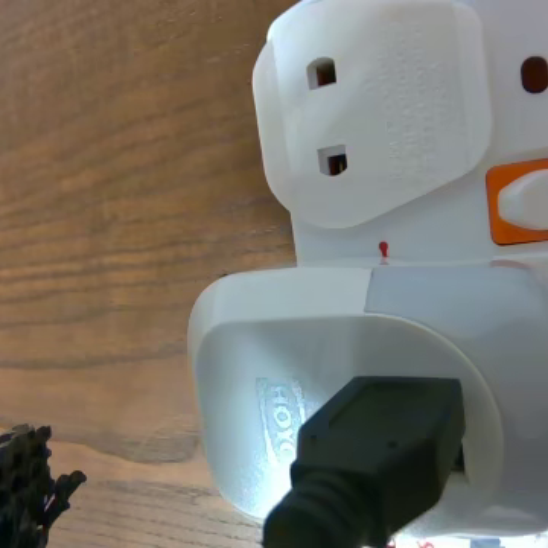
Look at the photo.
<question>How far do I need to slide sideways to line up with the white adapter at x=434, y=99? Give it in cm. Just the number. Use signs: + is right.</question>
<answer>+3</answer>
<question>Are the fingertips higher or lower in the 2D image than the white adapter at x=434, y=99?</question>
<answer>lower</answer>
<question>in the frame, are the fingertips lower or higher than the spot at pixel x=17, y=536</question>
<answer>higher</answer>
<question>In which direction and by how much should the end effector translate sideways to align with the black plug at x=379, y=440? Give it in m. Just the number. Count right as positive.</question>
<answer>+0.01</answer>
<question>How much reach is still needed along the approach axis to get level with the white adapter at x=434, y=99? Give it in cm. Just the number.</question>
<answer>3</answer>
